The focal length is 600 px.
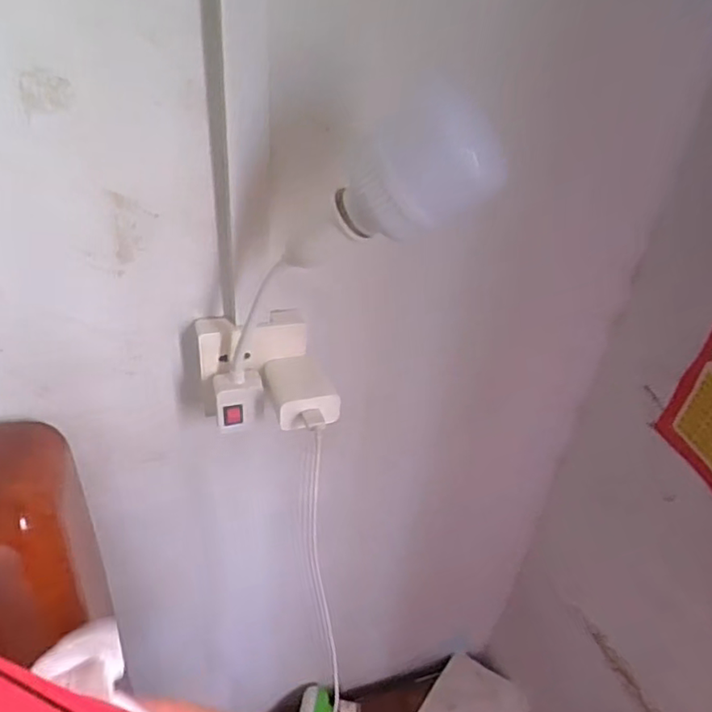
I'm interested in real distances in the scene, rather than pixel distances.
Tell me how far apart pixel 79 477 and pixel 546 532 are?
0.55 metres

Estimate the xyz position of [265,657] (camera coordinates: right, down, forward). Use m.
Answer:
(-0.122, 0.404, 0.805)

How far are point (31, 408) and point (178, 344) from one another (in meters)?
0.12

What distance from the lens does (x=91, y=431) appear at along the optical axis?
50.1cm

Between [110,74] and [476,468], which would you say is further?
[476,468]

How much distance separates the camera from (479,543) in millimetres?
840

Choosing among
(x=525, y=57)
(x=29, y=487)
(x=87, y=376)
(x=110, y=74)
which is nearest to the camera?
(x=110, y=74)

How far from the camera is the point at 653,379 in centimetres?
57.6

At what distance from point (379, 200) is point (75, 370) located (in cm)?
28.8

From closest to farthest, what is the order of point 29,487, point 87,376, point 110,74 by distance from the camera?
point 110,74 < point 29,487 < point 87,376

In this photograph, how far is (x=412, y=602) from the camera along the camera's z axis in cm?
89.4

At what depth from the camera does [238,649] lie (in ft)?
2.50

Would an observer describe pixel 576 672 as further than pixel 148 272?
Yes

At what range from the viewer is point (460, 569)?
86.5cm

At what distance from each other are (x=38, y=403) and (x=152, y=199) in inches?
7.59

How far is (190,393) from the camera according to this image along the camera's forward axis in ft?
1.67

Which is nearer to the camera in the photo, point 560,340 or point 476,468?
point 560,340

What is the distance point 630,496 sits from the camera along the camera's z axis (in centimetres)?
61.5

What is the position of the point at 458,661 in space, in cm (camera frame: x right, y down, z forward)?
(15.6, 46.2, 90.7)

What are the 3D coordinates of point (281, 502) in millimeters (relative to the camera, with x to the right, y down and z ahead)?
(-77, 152, 621)

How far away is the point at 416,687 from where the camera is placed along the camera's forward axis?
90.1cm

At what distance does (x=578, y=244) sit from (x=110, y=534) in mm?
539

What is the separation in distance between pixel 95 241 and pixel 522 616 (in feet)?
2.40
